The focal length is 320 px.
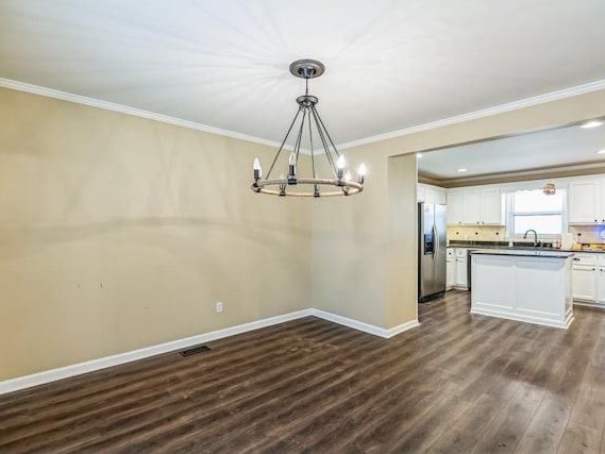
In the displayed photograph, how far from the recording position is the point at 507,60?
2.27m

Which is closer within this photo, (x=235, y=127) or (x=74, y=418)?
(x=74, y=418)

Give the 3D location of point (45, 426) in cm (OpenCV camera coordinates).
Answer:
(-182, 141, 232)

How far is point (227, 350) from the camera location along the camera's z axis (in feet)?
12.1

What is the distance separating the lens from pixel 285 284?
15.6 feet

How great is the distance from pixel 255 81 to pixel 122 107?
5.12ft

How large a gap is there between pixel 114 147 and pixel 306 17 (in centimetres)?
243

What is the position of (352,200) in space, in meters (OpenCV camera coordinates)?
(0.72, -0.38, 4.54)

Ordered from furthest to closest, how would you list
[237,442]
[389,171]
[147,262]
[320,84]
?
[389,171] → [147,262] → [320,84] → [237,442]

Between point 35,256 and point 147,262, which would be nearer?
point 35,256

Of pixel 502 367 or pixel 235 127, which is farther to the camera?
pixel 235 127

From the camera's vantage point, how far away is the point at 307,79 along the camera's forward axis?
258 cm

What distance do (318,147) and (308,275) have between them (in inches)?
79.1

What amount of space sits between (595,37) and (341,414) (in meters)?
3.11

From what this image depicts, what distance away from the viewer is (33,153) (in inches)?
114

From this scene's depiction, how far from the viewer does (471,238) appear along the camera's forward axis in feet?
24.6

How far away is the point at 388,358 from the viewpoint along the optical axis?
135 inches

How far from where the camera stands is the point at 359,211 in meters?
4.45

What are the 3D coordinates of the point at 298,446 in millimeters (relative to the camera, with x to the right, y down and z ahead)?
(-24, 1427, 2082)

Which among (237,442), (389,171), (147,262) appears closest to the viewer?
(237,442)

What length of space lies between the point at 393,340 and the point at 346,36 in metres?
3.38

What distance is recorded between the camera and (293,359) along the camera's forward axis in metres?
3.42

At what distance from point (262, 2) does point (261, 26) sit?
8.0 inches
